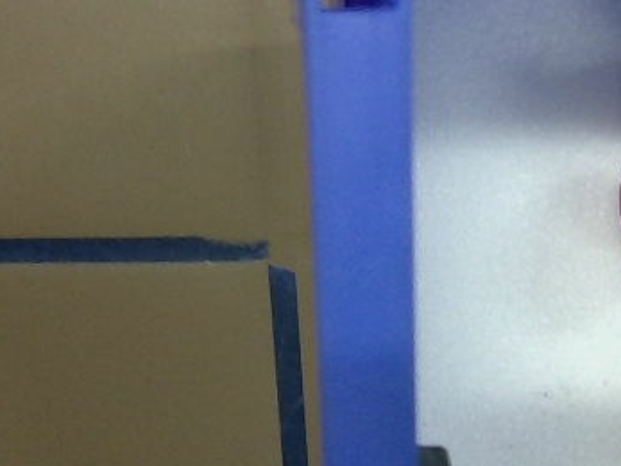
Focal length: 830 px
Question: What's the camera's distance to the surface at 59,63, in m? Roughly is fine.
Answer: I'd estimate 0.29 m.

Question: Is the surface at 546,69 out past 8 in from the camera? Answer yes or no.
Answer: Yes.

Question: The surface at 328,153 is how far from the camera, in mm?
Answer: Approximately 92 mm.

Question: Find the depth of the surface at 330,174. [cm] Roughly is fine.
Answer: 9 cm.

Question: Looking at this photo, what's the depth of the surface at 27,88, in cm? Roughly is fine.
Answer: Roughly 30 cm from the viewpoint.

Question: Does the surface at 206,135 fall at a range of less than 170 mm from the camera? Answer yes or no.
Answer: No.

